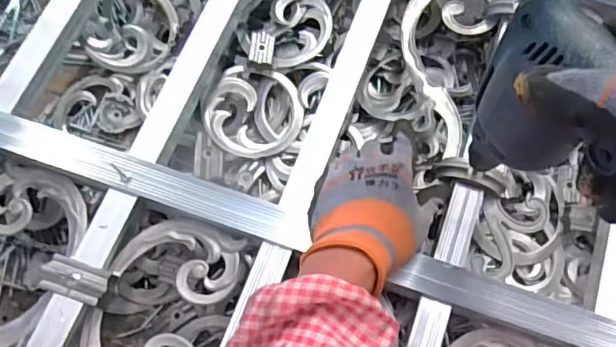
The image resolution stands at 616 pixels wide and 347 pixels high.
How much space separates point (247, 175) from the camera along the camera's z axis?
0.549 meters

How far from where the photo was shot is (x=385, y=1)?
21.17 inches

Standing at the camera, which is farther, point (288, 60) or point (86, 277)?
point (288, 60)

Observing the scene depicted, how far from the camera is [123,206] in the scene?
46.5 centimetres

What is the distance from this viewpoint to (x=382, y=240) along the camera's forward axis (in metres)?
0.385

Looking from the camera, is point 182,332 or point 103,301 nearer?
point 103,301

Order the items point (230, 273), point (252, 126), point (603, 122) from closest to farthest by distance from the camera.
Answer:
point (603, 122) < point (230, 273) < point (252, 126)

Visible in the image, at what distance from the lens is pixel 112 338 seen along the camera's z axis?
516 millimetres

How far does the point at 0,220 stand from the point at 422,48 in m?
0.439

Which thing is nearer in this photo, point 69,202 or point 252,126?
point 69,202

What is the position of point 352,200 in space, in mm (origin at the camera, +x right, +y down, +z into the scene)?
(34, 20, 417)

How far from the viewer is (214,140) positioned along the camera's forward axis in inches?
21.68

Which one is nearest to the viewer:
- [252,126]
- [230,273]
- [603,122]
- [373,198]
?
[603,122]

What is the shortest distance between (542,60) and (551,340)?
0.254 m

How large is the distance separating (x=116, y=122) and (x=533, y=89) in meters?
0.444

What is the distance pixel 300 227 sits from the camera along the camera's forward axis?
461 mm

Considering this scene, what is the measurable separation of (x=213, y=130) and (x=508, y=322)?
0.322 m

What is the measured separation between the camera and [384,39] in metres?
0.600

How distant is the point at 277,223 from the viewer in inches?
18.23

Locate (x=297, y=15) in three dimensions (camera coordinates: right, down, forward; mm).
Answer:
(-11, -169, 601)

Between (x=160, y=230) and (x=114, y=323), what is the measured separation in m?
0.117

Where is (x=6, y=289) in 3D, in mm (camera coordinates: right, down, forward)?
(-281, 109, 535)
